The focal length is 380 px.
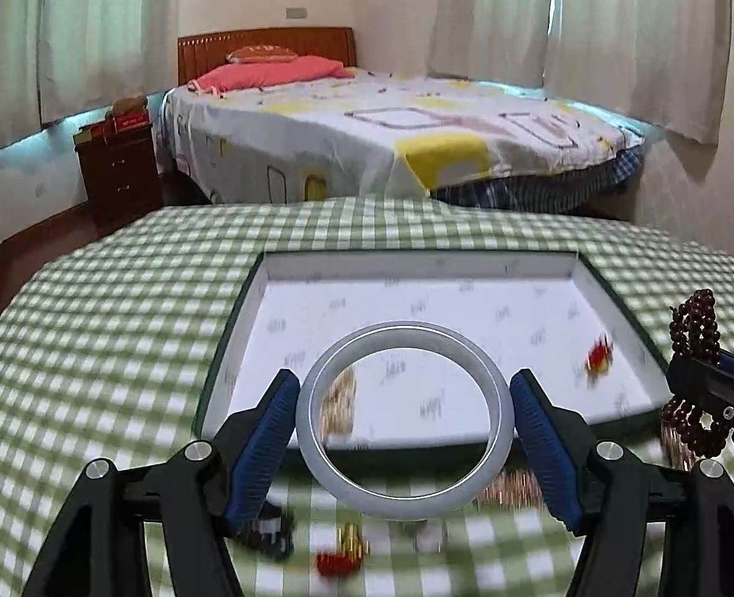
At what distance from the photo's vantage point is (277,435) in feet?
0.322

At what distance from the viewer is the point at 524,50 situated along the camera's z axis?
1422 mm

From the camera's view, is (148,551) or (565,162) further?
(565,162)

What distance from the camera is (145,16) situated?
142.3 cm

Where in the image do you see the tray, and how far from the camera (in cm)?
(618, 307), 28.3 cm

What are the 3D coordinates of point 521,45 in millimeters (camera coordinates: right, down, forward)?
(731, -1249, 1425)

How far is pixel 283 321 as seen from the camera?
319 mm

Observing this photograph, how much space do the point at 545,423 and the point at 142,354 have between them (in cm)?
31.6

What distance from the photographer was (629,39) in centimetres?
100.7

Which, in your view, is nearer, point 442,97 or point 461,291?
point 461,291

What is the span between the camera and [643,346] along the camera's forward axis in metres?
0.245

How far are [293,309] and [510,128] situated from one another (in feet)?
2.618

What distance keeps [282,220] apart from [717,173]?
1.735 metres

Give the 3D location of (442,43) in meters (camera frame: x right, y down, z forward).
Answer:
(0.406, -1.492, 1.800)

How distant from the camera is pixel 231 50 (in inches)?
76.15

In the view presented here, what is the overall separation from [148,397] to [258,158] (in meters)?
0.793

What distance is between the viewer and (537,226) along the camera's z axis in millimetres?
457

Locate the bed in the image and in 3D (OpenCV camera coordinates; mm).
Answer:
(406, 145), at (59, -244, 562)

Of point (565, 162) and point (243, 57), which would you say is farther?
point (243, 57)
